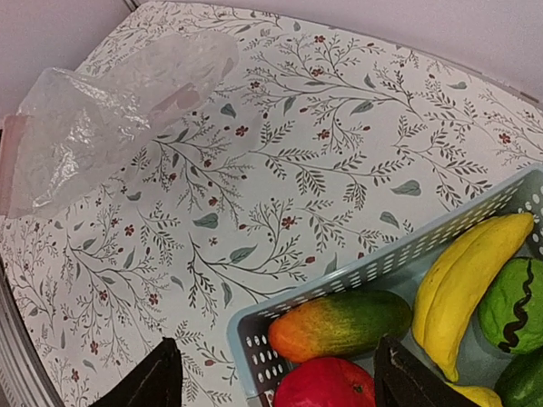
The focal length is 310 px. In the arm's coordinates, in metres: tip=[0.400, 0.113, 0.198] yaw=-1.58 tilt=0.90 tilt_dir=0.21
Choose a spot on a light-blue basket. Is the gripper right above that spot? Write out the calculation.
Light-blue basket: at (532, 191)
Where the gripper would land: (324, 336)
Gap right in the image ≈ 0.196 m
Gap up in the image ≈ 0.091 m
Image right, in the arm's axes = (cos(yaw), sin(yaw)) = (cos(-1.58), sin(-1.58)) = (-0.009, -1.000)
Image up, in the arm's axes = (-sin(yaw), cos(yaw)) = (1.000, -0.009)
Move = gap right × image right + gap up × image up = 0.196 × (-0.009, -1.000) + 0.091 × (1.000, -0.009) = (0.089, -0.197) m
New position = tip + move = (0.400, 0.113) + (0.089, -0.197) = (0.489, -0.084) m
Length of the move = √(0.089² + (-0.197)²) = 0.216 m
Lined up (within 0.02 m)? 0.216 ≥ 0.02, so no
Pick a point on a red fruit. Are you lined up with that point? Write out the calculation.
Red fruit: at (327, 386)
Where the gripper would land: (324, 336)
Gap right in the image ≈ 0.003 m
Gap up in the image ≈ -0.035 m
Image right, in the arm's axes = (cos(yaw), sin(yaw)) = (cos(-1.58), sin(-1.58)) = (-0.009, -1.000)
Image up, in the arm's axes = (-sin(yaw), cos(yaw)) = (1.000, -0.009)
Move = gap right × image right + gap up × image up = 0.003 × (-0.009, -1.000) + (-0.035) × (1.000, -0.009) = (-0.035, -0.003) m
New position = tip + move = (0.400, 0.113) + (-0.035, -0.003) = (0.365, 0.110) m
Length of the move = √((-0.035)² + (-0.003)²) = 0.035 m
Lined up (within 0.02 m)? 0.035 ≥ 0.02, so no
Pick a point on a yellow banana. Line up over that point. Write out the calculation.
Yellow banana: at (469, 275)
Where the gripper would land: (324, 336)
Gap right in the image ≈ 0.112 m
Gap up in the image ≈ 0.030 m
Image right, in the arm's axes = (cos(yaw), sin(yaw)) = (cos(-1.58), sin(-1.58)) = (-0.009, -1.000)
Image up, in the arm's axes = (-sin(yaw), cos(yaw)) = (1.000, -0.009)
Move = gap right × image right + gap up × image up = 0.112 × (-0.009, -1.000) + 0.030 × (1.000, -0.009) = (0.029, -0.112) m
New position = tip + move = (0.400, 0.113) + (0.029, -0.112) = (0.429, 0.001) m
Length of the move = √(0.029² + (-0.112)²) = 0.116 m
Lined up to begin with (within 0.02 m)? 0.116 ≥ 0.02, so no
